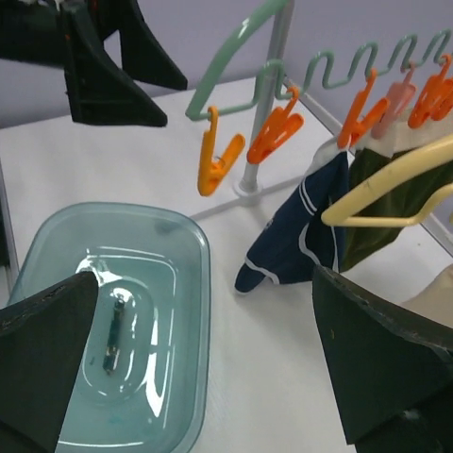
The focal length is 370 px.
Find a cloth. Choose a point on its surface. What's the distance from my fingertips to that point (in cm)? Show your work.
Where the fingertips would meet: at (204, 277), depth: about 14.9 cm
Cloth: at (281, 257), depth: about 50.1 cm
Ahead = object depth - fingertip depth = 50.1 - 14.9 = 35.2 cm
Right of the fingertips: about 9.2 cm
Down from the fingertips: about 1.8 cm
Distance = sqrt(ahead^2 + right^2 + down^2) = sqrt(35.2^2 + 9.2^2 + 1.8^2) = 36.4 cm
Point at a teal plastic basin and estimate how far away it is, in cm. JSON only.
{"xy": [146, 254], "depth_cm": 61.0}
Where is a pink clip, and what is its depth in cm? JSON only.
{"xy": [400, 93], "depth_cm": 36.5}
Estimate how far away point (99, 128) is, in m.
0.818
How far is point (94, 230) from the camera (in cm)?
58.9
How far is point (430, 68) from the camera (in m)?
0.648
